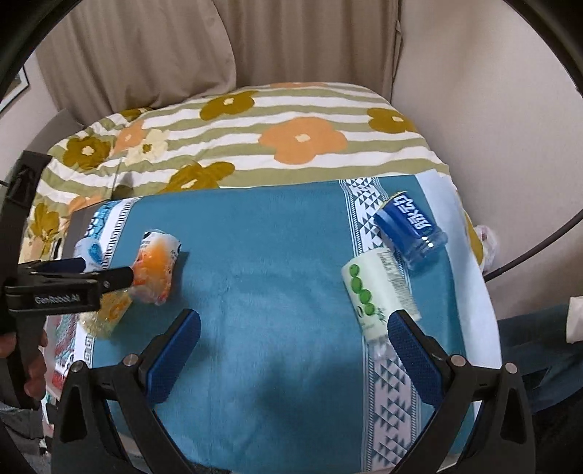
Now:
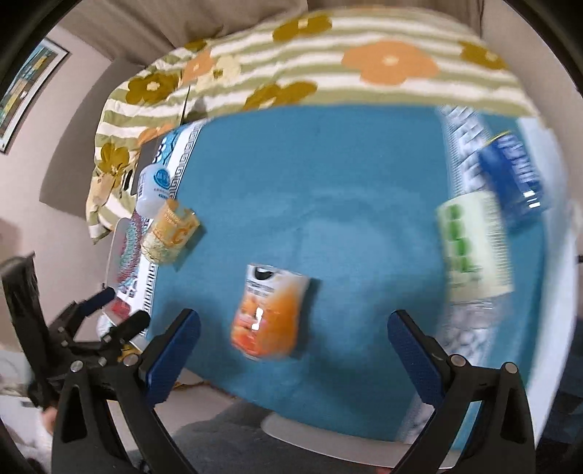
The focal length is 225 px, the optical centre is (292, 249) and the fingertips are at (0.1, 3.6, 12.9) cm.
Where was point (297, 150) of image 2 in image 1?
[217, 231]
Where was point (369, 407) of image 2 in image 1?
[322, 447]
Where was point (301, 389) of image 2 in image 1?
[252, 445]
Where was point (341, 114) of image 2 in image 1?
[255, 197]
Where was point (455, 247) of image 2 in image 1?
[361, 297]
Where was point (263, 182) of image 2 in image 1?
[188, 262]
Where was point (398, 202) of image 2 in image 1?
[307, 269]
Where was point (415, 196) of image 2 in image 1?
[322, 262]
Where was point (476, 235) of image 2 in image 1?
[376, 283]
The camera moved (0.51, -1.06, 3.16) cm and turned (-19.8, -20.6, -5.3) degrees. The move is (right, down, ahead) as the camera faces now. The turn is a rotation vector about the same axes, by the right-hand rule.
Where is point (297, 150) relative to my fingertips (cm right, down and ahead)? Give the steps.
Match in image 1: (217, 231)
Lens distortion: small
Without the rotation = (217, 231) rotated by (19.8, 20.6, 5.3) degrees = (304, 146)
Parallax in x = 304 - 297 = 7 px, too small to triangulate
Estimated depth: about 26.3 cm
Right of the camera: about 0.7 cm
Down from the camera: about -12.4 cm
From the fingertips = (right, down, depth) - fingertips = (0.7, -12.4, 26.3) - (0.1, 3.6, 12.9) = (0.6, -16.0, 13.4) cm
Between the fingers? no
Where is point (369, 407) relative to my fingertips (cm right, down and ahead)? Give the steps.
Match in image 1: (322, 447)
Lens distortion: too large to triangulate
Estimated depth: about 17.8 cm
Right of the camera: about 7.9 cm
Down from the camera: about 16.1 cm
From the fingertips = (right, down, depth) - fingertips = (7.9, 16.1, 17.8) - (0.1, 3.6, 12.9) = (7.8, 12.5, 4.9) cm
Between the fingers? no
